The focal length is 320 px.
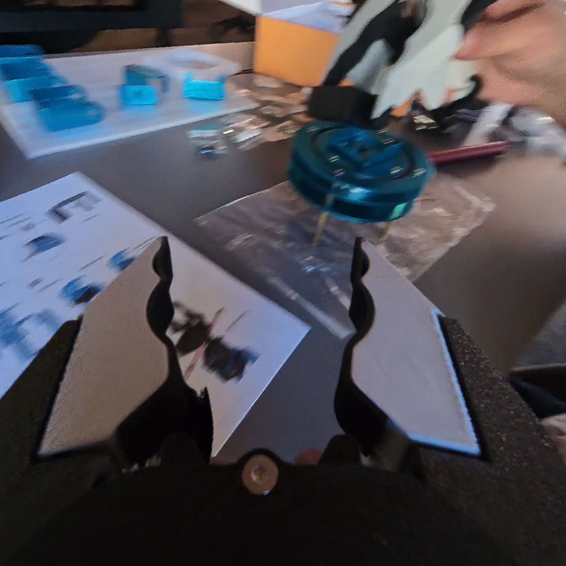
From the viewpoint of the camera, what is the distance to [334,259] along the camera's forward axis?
0.29 metres

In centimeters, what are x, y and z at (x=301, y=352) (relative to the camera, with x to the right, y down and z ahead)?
(1.2, 4.8, 22.7)

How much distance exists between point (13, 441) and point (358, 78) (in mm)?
285

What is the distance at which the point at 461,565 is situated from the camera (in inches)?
1.81

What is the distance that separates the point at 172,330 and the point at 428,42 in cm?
24.1

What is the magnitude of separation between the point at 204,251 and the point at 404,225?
8.21 inches

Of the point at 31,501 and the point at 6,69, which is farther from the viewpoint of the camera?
the point at 6,69

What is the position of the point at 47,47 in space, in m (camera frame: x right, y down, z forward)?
(-1.056, -1.057, 1.321)

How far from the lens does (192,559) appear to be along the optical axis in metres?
0.04

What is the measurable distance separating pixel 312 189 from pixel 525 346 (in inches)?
8.20

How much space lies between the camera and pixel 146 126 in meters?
0.39

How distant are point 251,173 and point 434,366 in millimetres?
326

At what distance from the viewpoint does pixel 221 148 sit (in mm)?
383

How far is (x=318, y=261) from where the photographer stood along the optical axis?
0.29 meters

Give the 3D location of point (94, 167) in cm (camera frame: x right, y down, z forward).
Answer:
(-20.0, -12.4, 32.3)

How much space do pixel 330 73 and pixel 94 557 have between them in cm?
26.4

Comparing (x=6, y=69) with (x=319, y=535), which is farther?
(x=6, y=69)

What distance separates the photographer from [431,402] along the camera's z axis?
0.07 m

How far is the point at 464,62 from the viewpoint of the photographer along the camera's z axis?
25.5 cm

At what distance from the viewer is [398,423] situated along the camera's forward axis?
66 millimetres
